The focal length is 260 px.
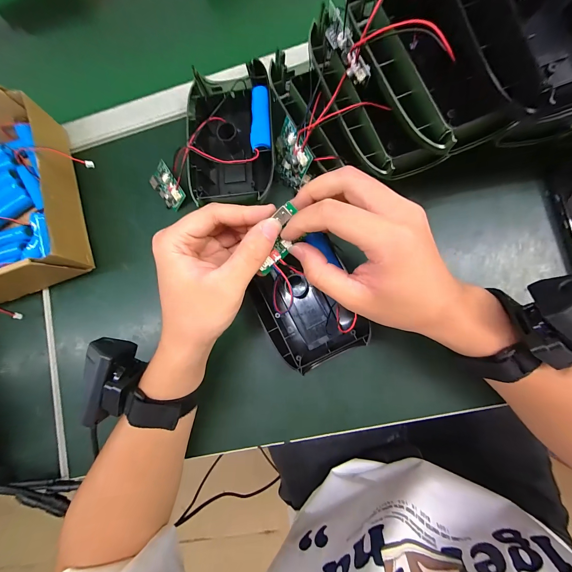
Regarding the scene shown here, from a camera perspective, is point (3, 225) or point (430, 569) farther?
point (3, 225)

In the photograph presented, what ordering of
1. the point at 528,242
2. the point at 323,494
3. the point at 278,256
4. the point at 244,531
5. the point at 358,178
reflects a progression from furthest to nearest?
the point at 244,531 > the point at 323,494 > the point at 528,242 > the point at 278,256 > the point at 358,178

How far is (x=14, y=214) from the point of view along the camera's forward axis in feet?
1.053

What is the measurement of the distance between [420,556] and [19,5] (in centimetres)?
116.3

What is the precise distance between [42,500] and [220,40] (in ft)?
3.094

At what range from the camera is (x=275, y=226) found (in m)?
0.187

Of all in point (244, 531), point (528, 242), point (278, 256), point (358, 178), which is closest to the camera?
point (358, 178)

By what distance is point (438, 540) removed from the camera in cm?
24.3

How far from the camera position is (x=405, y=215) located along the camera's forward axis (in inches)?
6.38

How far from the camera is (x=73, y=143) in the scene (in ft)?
1.117

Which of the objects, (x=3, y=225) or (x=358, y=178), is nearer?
(x=358, y=178)

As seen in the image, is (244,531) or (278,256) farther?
(244,531)

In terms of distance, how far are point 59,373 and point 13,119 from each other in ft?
1.002

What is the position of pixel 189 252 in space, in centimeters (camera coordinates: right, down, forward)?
(-7.1, -2.5, 19.3)

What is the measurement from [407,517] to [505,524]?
0.103 m

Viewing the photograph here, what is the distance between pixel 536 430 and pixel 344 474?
0.224 meters

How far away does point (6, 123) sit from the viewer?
0.309 meters

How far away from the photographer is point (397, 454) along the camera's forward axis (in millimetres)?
366

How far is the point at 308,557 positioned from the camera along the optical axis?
0.802ft

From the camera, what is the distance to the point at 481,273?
0.267m

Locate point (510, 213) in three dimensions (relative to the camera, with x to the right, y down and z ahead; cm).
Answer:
(22.6, -7.2, 26.4)

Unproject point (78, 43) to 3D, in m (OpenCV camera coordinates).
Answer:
(-0.553, -0.648, 0.700)

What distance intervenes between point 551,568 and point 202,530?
2.719 feet
